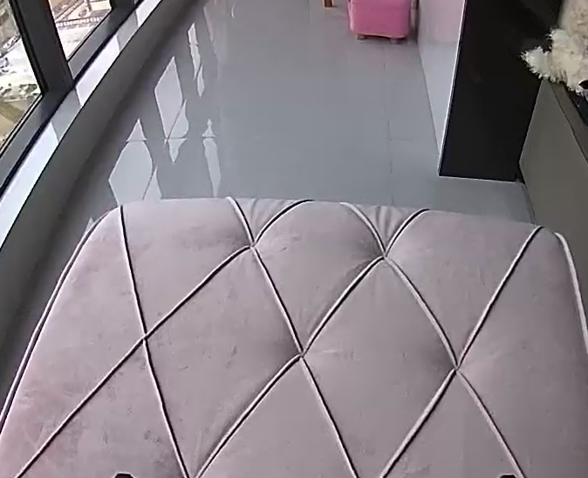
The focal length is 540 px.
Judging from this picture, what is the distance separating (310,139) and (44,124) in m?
0.89

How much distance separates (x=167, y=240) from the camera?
59.0 cm

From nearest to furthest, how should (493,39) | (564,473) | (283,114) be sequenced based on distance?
(564,473)
(493,39)
(283,114)

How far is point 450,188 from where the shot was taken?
62.82 inches

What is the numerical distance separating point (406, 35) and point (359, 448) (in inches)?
86.26

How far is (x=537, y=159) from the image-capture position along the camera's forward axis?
4.637ft

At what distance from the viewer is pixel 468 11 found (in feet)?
4.12

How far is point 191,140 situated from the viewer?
5.953ft

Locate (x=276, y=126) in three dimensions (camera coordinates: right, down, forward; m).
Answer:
(-0.063, -0.391, 1.845)

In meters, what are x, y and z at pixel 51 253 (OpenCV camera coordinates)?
(-0.709, 0.018, 1.474)

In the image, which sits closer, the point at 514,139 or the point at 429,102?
the point at 514,139

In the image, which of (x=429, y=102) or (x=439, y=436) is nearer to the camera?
(x=439, y=436)

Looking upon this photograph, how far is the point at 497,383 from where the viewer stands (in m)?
0.44

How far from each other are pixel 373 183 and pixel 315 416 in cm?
124.4

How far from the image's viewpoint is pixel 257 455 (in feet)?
1.34

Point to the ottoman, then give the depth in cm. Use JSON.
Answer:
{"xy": [297, 386], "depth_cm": 45.4}

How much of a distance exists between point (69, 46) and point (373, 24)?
1.28 meters

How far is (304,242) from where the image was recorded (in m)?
0.58
